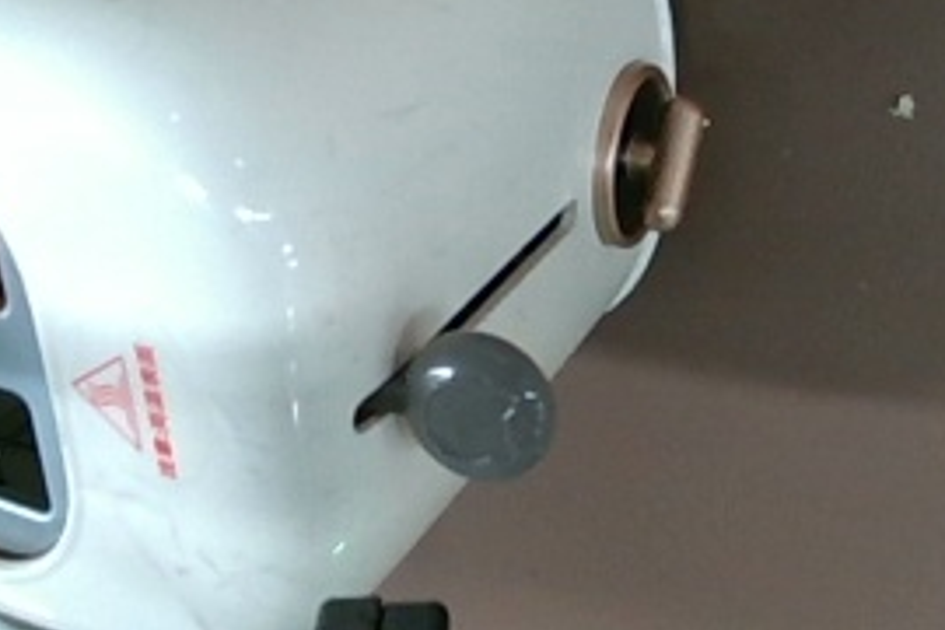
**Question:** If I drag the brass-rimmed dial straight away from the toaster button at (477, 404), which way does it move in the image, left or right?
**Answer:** right

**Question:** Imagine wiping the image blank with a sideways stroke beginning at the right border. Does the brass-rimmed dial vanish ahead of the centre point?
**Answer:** yes

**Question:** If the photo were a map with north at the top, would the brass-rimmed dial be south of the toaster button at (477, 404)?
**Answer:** no

